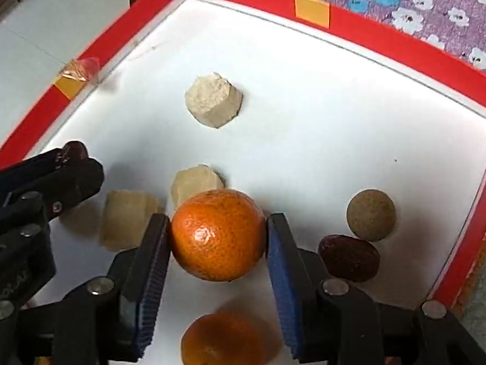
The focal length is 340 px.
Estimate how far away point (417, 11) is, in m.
0.193
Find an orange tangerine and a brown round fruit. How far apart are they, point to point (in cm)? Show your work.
Orange tangerine: at (218, 242), depth ~ 10.4 cm
Brown round fruit: at (370, 213), depth ~ 12.6 cm
Gap across the image ~ 6.4 cm
Depth gap = 12.6 - 10.4 = 2.2 cm
Total distance = sqrt(gap across the image**2 + depth gap**2) = sqrt(6.4**2 + 2.2**2) = 6.8 cm
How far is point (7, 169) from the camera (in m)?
0.139
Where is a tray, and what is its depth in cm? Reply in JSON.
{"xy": [426, 54], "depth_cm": 15.0}
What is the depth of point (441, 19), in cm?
18.4
